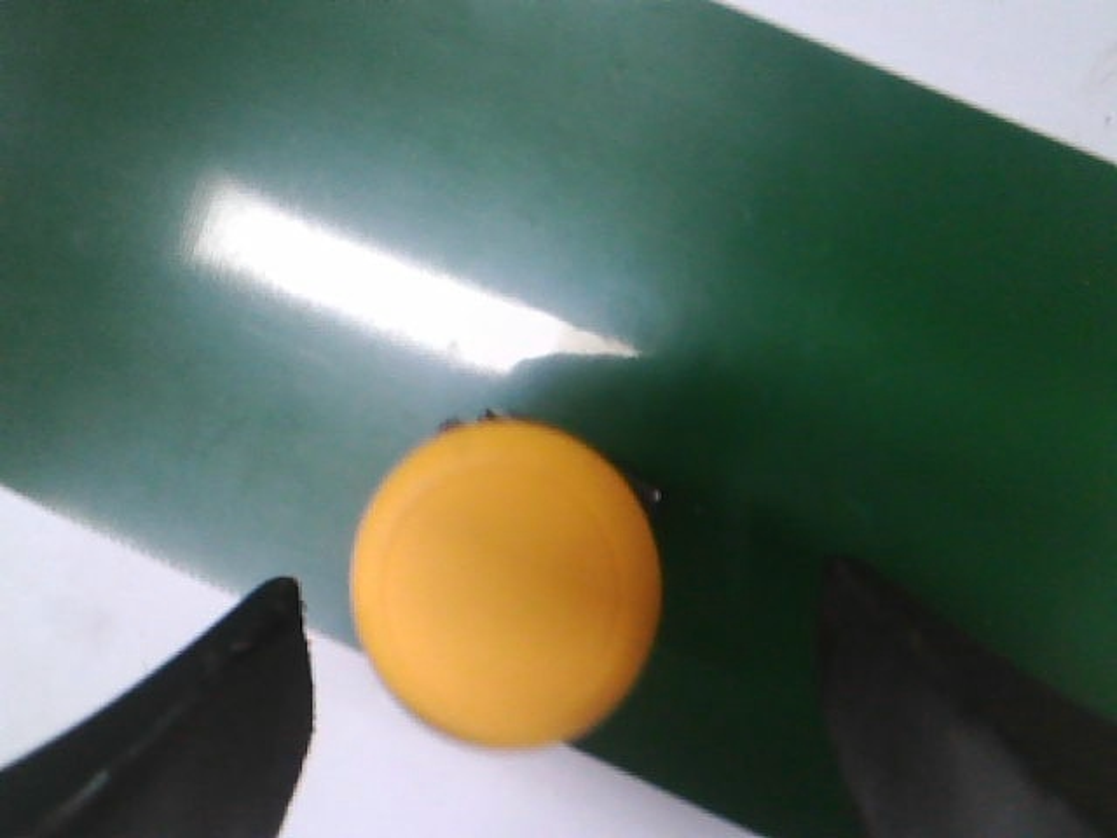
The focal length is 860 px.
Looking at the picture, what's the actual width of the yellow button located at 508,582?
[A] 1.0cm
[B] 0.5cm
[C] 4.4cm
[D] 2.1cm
C
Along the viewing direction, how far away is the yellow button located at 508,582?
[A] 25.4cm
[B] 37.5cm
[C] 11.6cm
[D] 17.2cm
C
